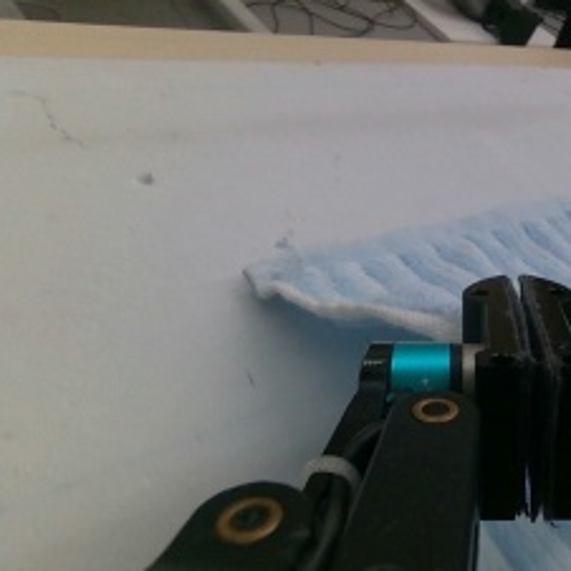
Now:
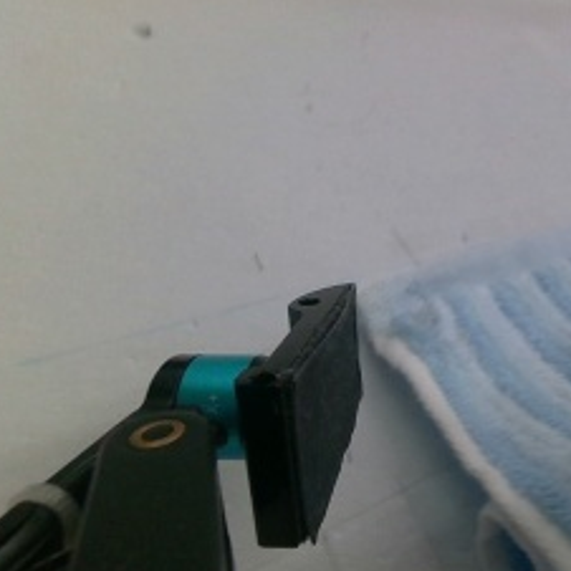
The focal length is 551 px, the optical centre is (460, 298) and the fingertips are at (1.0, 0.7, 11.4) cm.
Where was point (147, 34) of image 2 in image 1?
[149, 181]
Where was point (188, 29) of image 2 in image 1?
[183, 171]
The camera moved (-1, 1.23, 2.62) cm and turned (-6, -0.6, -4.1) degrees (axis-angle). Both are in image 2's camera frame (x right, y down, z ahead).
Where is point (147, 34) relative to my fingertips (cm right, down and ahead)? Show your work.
Match in image 1: (149, 181)
Lens distortion: small
With the camera's turn undone = (149, 181) rotated by (6, 0.6, 4.1) degrees = (159, 97)
Disparity in y = 97 - 34 = 63 px
Pixels from centre = 97 - 298 = -201 px
Depth = (focal length * move down - pixels from centre * move ahead) / disparity = (551 * 1.23 - (-201) * 2.62) / 63 = (677.73 - (-526.62)) / 63 = 1204.35 / 63 = 19.1 cm
Right of the camera = (x - centre x) * depth / focal length = (147 - 460) * 19.1 / 551 = -10.8 cm
Down from the camera = (y - centre y) * depth / focal length = (34 - 298) * 19.1 / 551 = -9.2 cm
Offset = (right, down, depth) - fingertips = (-10.8, -9.2, 19.1) - (1.0, 0.7, 11.4) = (-11.8, -9.9, 7.7) cm
Between the fingers? no
